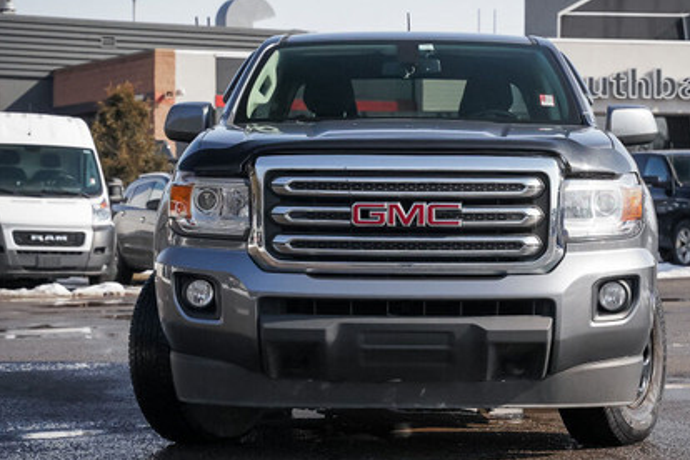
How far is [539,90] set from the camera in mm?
7652

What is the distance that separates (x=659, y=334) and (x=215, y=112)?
8.90 feet

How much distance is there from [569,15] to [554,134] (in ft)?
193

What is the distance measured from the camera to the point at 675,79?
185 feet

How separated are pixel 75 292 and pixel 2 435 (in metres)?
11.7

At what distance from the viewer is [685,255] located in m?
22.9

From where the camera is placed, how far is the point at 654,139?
7.68m

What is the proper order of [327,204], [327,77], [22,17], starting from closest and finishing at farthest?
[327,204] → [327,77] → [22,17]

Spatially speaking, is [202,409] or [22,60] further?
[22,60]

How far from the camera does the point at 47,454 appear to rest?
6571mm

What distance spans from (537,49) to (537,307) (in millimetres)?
2484

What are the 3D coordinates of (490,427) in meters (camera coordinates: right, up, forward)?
(0.70, -0.95, 7.35)

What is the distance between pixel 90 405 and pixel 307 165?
104 inches

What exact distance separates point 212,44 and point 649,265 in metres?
52.5

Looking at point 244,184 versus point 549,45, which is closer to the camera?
point 244,184

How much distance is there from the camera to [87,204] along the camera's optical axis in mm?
20060

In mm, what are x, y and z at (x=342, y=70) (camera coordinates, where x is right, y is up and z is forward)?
(-12, 809, 7782)

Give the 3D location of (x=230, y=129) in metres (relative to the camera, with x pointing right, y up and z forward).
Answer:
(-0.51, 0.45, 6.93)

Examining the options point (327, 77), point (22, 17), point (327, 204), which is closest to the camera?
point (327, 204)

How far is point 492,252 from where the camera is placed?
5992 millimetres

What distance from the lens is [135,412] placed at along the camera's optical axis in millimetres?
7833

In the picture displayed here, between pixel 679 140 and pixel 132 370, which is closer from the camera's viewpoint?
pixel 132 370

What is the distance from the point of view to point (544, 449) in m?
6.73
